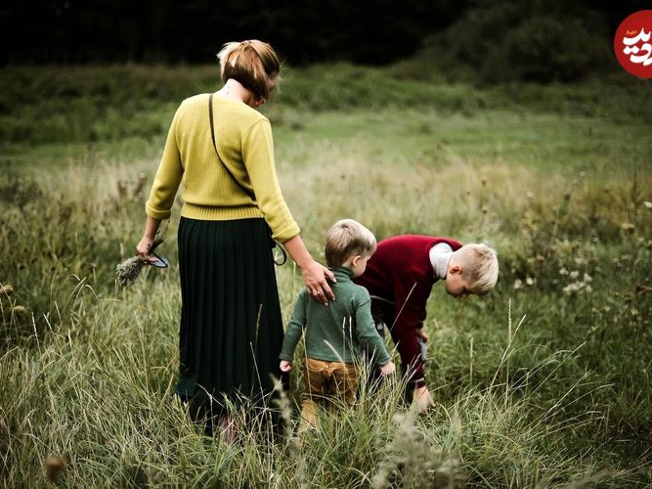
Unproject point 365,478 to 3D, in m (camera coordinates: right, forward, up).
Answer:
(0.15, 2.42, -0.90)

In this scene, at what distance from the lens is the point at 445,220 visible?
6.47m

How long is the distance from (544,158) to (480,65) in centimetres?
1182

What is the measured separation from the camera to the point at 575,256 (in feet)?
16.7

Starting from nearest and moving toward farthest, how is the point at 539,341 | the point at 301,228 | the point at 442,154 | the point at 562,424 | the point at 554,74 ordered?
the point at 562,424 → the point at 539,341 → the point at 301,228 → the point at 442,154 → the point at 554,74

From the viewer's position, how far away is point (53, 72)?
59.9 ft

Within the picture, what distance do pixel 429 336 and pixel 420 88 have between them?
14.6 m

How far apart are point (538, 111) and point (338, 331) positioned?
1391 centimetres

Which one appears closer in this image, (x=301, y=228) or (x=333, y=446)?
(x=333, y=446)

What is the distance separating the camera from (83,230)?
17.2 feet

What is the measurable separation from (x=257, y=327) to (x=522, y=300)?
105 inches

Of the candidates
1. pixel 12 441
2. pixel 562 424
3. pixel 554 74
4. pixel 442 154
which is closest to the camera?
pixel 12 441

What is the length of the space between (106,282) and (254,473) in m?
2.80

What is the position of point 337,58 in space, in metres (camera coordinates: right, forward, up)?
(0.52, 27.88, 8.29)

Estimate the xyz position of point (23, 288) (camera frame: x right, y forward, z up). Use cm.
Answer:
(-191, 396, -28)

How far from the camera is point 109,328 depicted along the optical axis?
143 inches

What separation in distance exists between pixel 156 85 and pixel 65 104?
2.85 metres

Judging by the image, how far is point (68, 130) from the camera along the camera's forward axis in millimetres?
12121

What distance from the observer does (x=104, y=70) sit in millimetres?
19073

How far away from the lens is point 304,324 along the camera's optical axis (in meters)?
2.89

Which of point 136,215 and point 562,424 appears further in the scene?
point 136,215

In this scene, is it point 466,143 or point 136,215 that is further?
point 466,143

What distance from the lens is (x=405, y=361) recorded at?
3.05 meters
